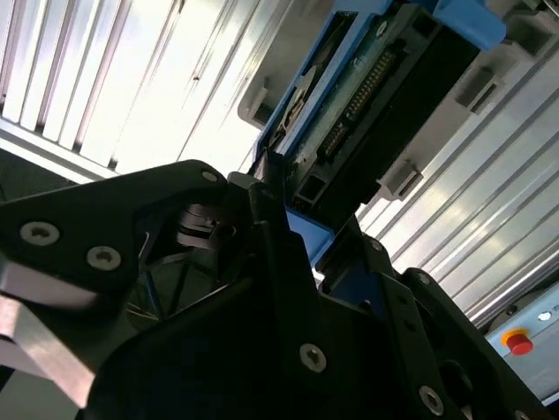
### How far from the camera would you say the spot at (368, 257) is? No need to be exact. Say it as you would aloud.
One hundred nineteen millimetres.

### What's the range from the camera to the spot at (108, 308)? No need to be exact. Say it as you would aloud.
Sixty-eight millimetres.

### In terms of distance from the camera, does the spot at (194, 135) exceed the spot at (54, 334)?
Yes.

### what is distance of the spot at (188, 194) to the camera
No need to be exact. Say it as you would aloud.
One hundred one millimetres.

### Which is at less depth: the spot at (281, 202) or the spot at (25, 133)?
The spot at (281, 202).

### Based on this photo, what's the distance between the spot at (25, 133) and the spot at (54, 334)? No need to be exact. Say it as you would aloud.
Three hundred ninety-two millimetres.

